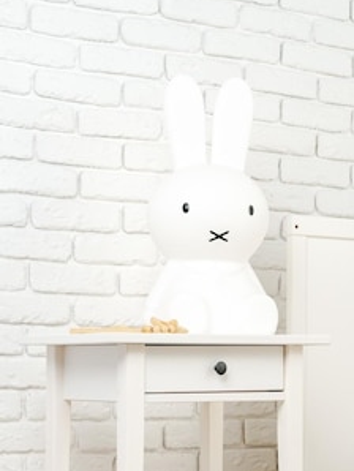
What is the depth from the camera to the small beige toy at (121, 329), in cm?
228.1
